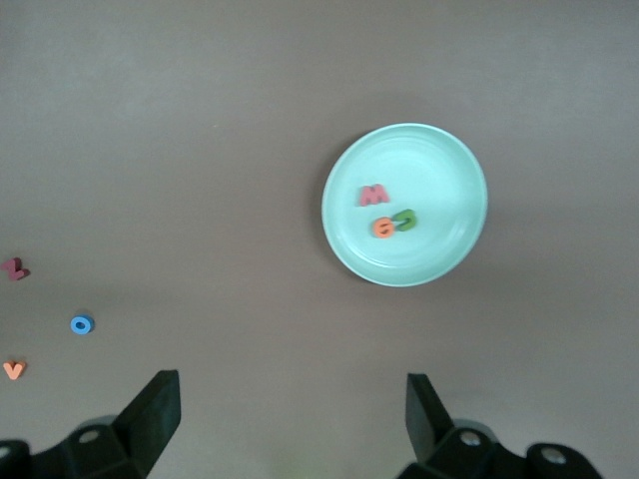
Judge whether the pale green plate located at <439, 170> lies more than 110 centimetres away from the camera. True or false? false
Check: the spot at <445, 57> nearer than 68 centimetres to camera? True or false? true
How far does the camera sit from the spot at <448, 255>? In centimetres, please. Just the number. 48.8
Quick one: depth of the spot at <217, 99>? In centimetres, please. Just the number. 43.9
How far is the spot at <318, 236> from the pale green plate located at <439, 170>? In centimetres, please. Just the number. 16.9
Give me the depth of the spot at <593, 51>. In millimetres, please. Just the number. 449
